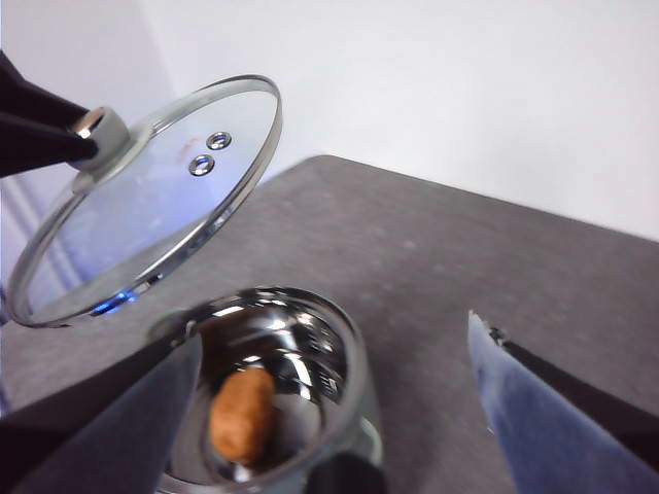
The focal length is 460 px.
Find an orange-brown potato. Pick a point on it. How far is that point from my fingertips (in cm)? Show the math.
Where the fingertips would meet: at (337, 335), depth ~ 13.4 cm
Orange-brown potato: at (242, 413), depth ~ 43.7 cm
Forward = object depth - fingertip depth = 43.7 - 13.4 = 30.3 cm
Right of the fingertips ~ -8.9 cm
Down from the fingertips ~ 13.2 cm
Total distance = sqrt(forward**2 + right**2 + down**2) = sqrt(30.3**2 + (-8.9)**2 + 13.2**2) = 34.2 cm
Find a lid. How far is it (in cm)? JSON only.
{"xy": [155, 197], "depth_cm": 28.1}
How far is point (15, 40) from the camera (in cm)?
113.9
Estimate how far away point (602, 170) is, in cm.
70.5
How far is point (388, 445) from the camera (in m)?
0.495
